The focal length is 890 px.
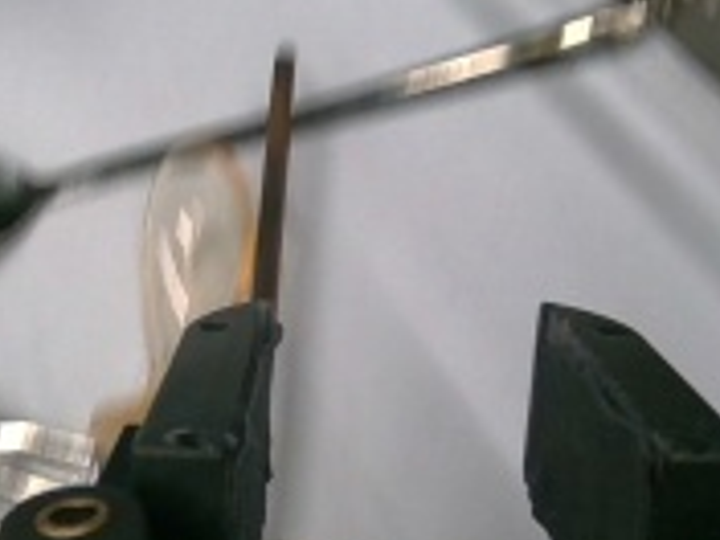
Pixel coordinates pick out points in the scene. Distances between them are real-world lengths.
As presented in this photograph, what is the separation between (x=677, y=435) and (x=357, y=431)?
0.301ft

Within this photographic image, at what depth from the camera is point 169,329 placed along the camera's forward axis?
171mm

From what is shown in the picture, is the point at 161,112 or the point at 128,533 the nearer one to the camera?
the point at 128,533

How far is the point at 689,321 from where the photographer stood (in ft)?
0.537

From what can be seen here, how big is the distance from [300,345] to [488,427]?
0.124 feet

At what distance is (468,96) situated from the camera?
191 mm

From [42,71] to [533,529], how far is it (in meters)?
0.148

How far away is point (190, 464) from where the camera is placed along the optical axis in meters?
0.069

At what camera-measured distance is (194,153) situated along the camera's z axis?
0.190 metres

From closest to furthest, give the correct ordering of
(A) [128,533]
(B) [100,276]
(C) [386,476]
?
(A) [128,533] < (C) [386,476] < (B) [100,276]

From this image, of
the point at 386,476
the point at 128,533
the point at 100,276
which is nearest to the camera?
the point at 128,533

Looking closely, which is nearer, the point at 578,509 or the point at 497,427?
the point at 578,509

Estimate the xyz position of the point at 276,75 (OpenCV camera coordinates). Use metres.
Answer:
(-0.019, -0.042, 0.197)

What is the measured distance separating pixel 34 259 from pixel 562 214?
107 millimetres

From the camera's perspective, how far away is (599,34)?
0.195m

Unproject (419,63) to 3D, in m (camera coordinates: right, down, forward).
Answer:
(0.013, -0.045, 0.196)

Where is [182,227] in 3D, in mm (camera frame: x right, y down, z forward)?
(-37, -9, 182)

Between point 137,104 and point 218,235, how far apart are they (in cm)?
4.1

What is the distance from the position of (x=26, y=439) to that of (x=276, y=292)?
0.055 metres

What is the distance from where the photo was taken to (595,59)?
192 millimetres

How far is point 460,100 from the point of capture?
0.625 feet

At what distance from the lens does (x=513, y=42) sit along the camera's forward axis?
19.6cm

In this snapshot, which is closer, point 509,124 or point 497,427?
point 497,427
